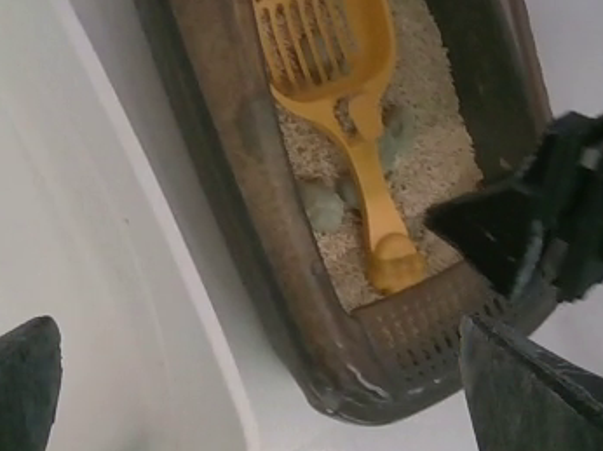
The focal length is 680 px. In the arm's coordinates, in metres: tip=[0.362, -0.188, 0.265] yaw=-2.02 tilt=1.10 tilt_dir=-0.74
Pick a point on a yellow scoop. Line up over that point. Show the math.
Yellow scoop: pixel (323, 20)
Spot straight below the gripper: (40, 344)
Gap right in the picture ≈ 0.167 m
Gap up in the picture ≈ 0.214 m
Picture right, in the arm's axes = (cos(yaw), sin(yaw)) = (cos(-2.02), sin(-2.02)) = (-0.434, -0.901)
Picture up, in the arm's axes = (-sin(yaw), cos(yaw)) = (0.901, -0.434)
Move = gap right × picture right + gap up × picture up = 0.167 × (-0.434, -0.901) + 0.214 × (0.901, -0.434) = (0.120, -0.243) m
New position = tip + move = (0.362, -0.188) + (0.120, -0.243) = (0.482, -0.431) m
Distance to move = √(0.120² + (-0.243)²) = 0.271 m
Lined up already (within 0.02 m)? 0.271 ≥ 0.02, so no
